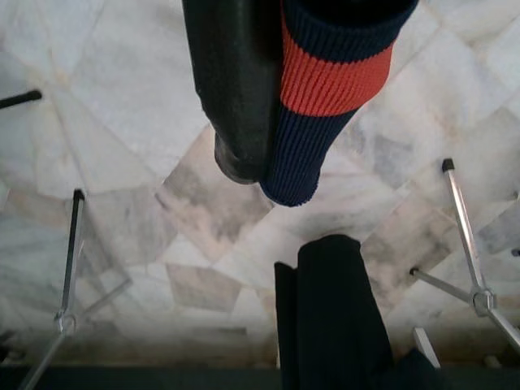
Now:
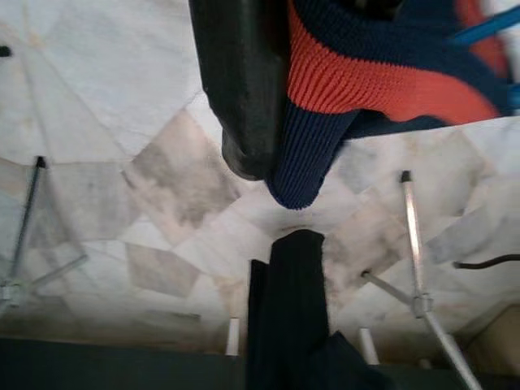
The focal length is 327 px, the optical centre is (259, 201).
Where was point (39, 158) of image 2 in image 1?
[76, 191]
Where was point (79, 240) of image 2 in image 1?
[122, 265]
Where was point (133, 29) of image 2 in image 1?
[151, 55]
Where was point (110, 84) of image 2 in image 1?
[134, 111]
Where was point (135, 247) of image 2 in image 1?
[175, 267]
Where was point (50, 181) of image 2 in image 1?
[89, 212]
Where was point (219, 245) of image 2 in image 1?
[258, 257]
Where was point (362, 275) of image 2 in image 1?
[411, 273]
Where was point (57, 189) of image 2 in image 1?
[96, 219]
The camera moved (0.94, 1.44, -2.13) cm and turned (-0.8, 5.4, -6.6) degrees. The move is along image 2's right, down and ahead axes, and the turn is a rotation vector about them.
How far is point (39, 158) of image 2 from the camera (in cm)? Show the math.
Same point in image 1: (76, 191)
Lens distortion: small
With the camera's turn undone = (76, 191) rotated by (0.8, -5.4, 6.6) degrees = (36, 162)
Parallax in y = 162 - 158 = 4 px, too small to triangulate
Depth ≈ 93.0 cm
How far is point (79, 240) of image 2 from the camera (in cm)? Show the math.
Same point in image 1: (122, 265)
Lens distortion: small
With the camera's turn undone = (122, 265) rotated by (0.8, -5.4, 6.6) degrees = (78, 244)
Parallax in y = 244 - 240 = 4 px, too small to triangulate
Depth ≈ 114.0 cm
